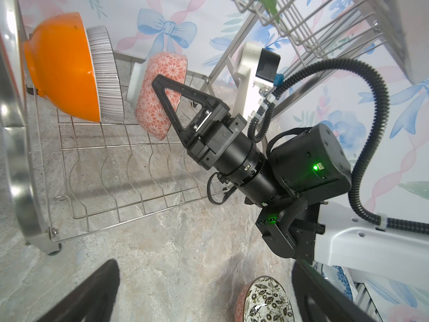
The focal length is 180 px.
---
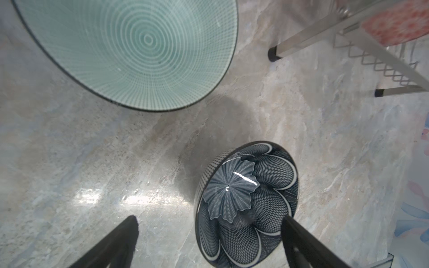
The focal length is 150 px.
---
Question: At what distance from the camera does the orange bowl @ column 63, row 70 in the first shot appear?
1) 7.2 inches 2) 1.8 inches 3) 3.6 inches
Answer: 1) 7.2 inches

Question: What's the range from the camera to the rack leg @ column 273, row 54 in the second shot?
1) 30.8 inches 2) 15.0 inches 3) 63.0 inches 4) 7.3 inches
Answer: 4) 7.3 inches

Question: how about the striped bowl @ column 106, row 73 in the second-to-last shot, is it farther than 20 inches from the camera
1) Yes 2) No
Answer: 2) No

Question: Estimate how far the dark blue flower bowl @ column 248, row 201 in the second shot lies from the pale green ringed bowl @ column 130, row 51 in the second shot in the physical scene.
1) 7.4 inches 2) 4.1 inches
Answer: 1) 7.4 inches

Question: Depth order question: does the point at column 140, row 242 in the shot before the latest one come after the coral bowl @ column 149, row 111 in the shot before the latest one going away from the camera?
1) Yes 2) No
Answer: 1) Yes

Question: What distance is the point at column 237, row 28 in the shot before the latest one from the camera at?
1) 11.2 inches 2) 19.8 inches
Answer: 2) 19.8 inches

